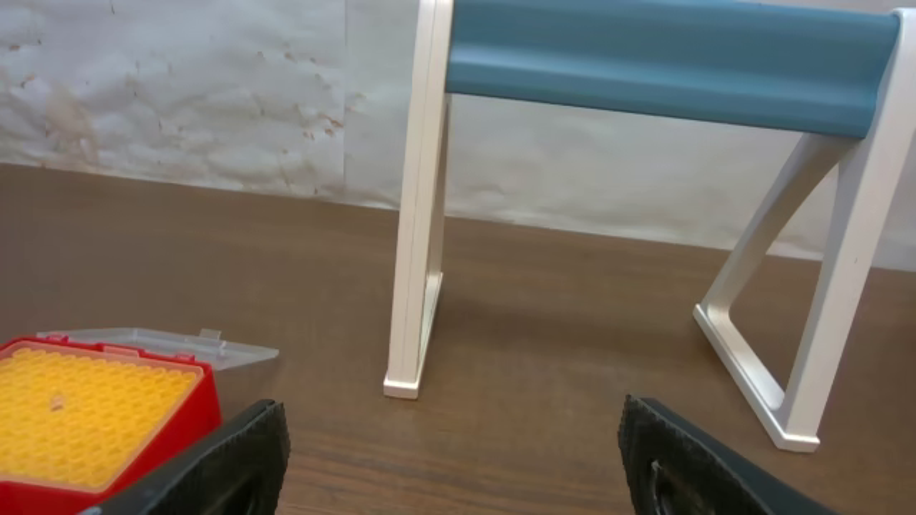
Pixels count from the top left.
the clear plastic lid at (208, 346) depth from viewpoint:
377 millimeters
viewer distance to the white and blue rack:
281 millimeters
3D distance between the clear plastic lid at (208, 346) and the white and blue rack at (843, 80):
479 millimeters
